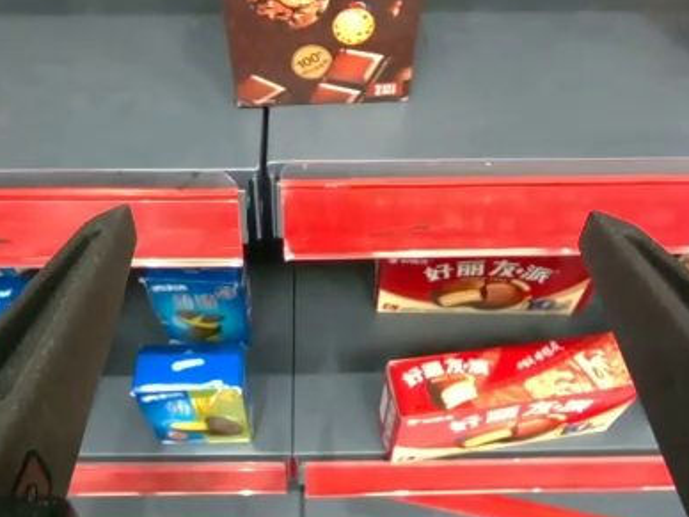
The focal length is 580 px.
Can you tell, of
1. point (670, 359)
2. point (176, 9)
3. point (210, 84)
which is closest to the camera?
point (670, 359)

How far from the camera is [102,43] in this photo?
13.30 inches

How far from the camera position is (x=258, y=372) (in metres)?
0.667

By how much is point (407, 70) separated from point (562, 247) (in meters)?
0.119

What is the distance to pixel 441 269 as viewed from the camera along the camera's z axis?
65.1 centimetres

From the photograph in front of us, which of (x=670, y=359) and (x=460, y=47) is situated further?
(x=460, y=47)

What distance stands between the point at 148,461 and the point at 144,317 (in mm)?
172

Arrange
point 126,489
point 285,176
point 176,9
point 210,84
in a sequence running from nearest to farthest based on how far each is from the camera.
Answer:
point 285,176
point 210,84
point 176,9
point 126,489

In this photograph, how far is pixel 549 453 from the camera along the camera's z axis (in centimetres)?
62.4

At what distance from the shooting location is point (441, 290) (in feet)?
2.254

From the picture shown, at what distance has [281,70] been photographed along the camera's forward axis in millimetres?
287

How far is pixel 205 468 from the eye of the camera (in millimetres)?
611

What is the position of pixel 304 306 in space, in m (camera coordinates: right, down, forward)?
(-0.050, 0.059, 0.720)

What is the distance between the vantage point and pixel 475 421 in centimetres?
55.9

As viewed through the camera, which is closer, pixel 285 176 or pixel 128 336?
pixel 285 176

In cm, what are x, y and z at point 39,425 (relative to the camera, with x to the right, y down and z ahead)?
(-4.2, 2.3, 7.9)

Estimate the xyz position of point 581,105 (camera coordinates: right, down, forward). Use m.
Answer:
(0.126, -0.082, 0.313)

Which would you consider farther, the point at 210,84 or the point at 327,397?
the point at 327,397

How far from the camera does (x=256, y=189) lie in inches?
11.21

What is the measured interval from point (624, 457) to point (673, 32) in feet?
1.472

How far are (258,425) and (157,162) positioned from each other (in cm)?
42.0

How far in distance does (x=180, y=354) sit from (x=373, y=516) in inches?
20.88

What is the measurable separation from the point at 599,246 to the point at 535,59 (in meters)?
0.249
